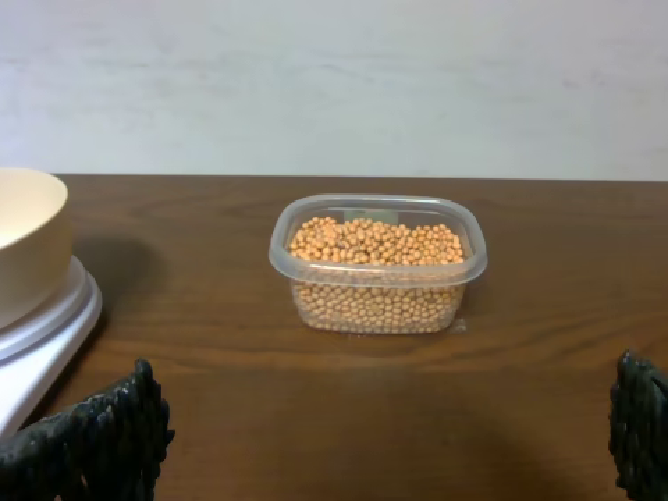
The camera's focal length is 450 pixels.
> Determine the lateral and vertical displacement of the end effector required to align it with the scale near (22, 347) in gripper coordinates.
0.228 meters left, then 0.104 meters down
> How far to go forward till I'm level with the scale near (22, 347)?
0.159 meters
